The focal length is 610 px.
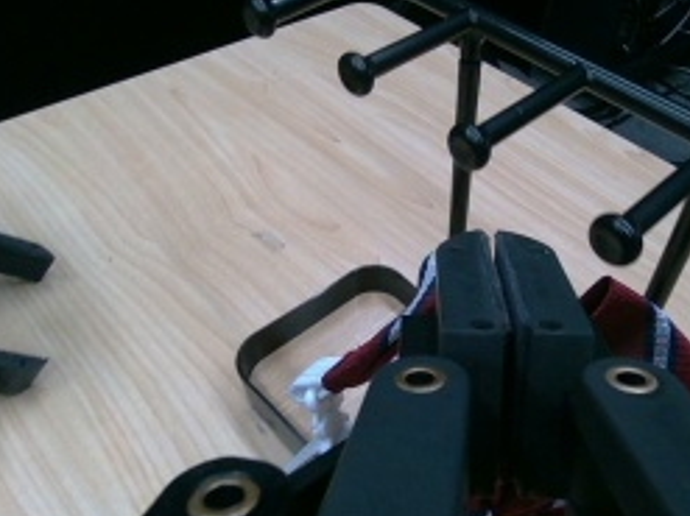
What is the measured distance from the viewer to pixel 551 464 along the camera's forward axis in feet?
0.26

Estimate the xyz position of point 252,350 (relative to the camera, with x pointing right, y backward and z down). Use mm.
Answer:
(-43, -307, 45)

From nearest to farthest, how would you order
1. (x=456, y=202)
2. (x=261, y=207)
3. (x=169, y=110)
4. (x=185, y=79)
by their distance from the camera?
(x=456, y=202), (x=261, y=207), (x=169, y=110), (x=185, y=79)

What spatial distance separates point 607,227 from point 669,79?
1918 mm

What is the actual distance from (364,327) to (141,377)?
0.381 ft

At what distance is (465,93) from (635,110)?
67 millimetres

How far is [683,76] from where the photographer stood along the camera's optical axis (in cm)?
171.5

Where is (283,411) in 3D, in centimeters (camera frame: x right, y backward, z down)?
(-2.8, -30.0, 7.4)

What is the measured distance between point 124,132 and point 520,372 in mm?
454

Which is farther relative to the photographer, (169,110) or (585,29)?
(585,29)

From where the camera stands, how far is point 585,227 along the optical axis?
38.9 cm

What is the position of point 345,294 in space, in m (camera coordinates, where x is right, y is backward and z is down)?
(0.001, -0.337, 0.020)

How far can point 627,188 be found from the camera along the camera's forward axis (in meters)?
0.41

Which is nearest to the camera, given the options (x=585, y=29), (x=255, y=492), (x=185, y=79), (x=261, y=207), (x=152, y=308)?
(x=255, y=492)

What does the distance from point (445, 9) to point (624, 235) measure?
0.363 feet

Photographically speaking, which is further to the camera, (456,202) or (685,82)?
(685,82)

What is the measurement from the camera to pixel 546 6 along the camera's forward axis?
1.53 m

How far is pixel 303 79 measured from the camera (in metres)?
0.53

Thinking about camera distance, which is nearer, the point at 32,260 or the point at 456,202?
the point at 456,202

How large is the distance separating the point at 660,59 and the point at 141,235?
174.1cm

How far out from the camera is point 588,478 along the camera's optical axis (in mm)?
71

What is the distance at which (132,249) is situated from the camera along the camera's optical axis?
1.293 feet

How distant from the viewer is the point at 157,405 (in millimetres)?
318
